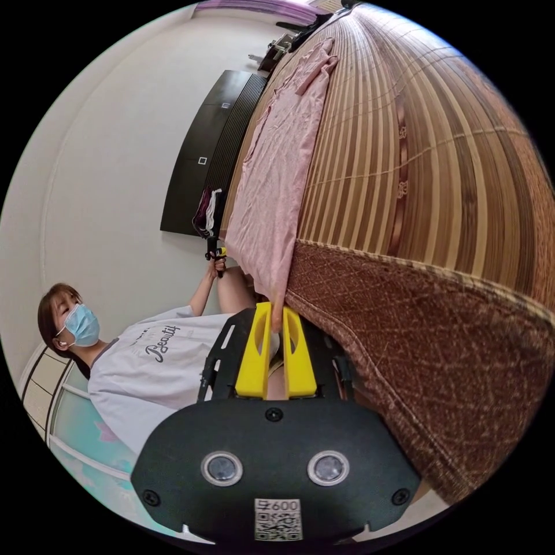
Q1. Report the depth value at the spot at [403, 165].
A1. Approximately 75 mm.

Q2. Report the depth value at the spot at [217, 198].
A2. Approximately 1065 mm.

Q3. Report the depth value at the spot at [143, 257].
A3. Approximately 1404 mm.

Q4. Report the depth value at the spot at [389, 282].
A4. Approximately 85 mm.

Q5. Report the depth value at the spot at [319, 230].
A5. Approximately 158 mm.

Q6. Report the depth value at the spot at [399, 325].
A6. Approximately 70 mm.

